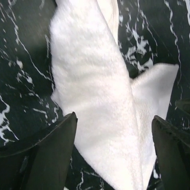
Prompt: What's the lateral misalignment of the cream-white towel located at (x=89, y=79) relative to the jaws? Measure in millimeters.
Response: left 29 millimeters

